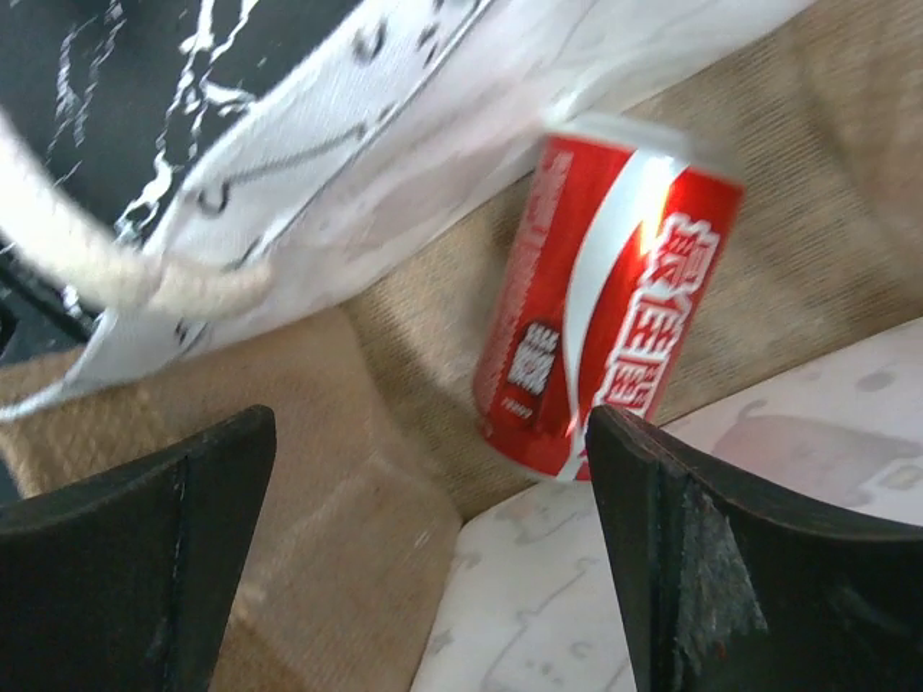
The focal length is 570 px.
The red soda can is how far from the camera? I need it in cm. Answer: 16.1 centimetres
